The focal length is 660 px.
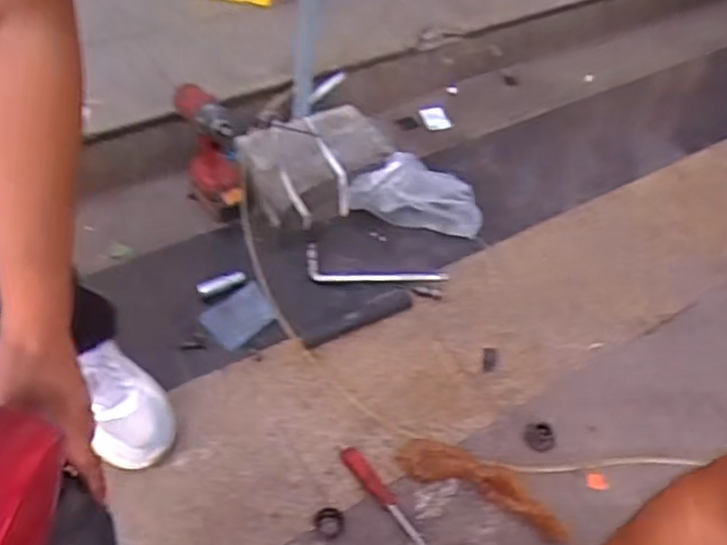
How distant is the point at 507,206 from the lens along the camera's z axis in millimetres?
1403

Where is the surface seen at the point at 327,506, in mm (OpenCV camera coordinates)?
(-49, 316, 885)

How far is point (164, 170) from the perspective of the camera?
125.4cm

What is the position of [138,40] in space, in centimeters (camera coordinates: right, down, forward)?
(-42.7, -43.9, 124.6)

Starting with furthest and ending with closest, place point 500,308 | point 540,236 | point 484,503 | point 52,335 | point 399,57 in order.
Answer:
1. point 399,57
2. point 540,236
3. point 500,308
4. point 484,503
5. point 52,335

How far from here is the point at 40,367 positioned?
536mm

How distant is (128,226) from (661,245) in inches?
40.38

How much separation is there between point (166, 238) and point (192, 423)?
0.38m

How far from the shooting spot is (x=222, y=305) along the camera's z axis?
1.09 metres

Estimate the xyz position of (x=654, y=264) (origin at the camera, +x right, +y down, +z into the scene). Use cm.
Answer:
(55.9, -1.5, 126.3)

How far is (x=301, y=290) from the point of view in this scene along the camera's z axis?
1154mm

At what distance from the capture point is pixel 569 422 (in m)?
1.00

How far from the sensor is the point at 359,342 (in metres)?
1.06

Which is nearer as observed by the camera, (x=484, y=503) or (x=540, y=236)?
(x=484, y=503)

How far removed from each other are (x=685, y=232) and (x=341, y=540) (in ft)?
3.08

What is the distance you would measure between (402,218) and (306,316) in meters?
0.26

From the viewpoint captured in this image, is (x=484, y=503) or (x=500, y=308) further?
(x=500, y=308)

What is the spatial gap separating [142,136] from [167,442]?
566 millimetres

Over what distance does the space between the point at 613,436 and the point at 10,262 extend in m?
0.85

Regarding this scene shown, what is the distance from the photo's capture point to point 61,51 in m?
0.49

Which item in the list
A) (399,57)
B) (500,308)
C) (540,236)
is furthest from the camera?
(399,57)

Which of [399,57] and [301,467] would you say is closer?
[301,467]

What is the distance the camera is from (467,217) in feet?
4.11
